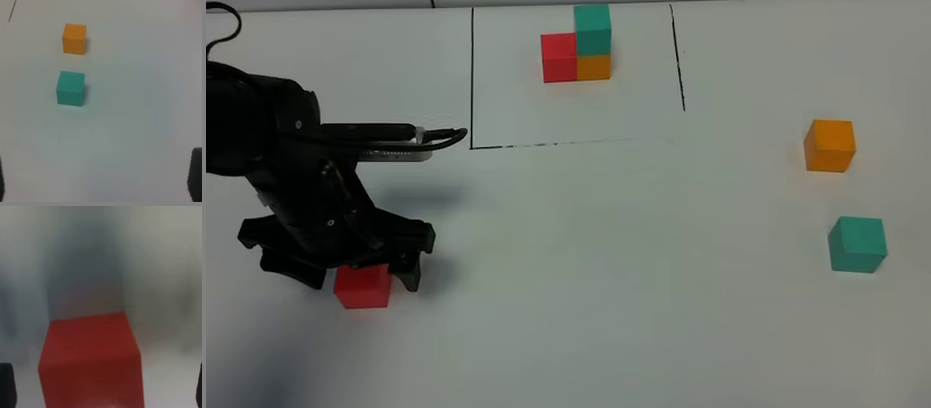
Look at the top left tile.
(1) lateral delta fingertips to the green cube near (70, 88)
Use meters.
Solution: left by 0.016
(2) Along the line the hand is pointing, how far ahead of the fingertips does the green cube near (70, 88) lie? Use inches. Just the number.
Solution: 11.1
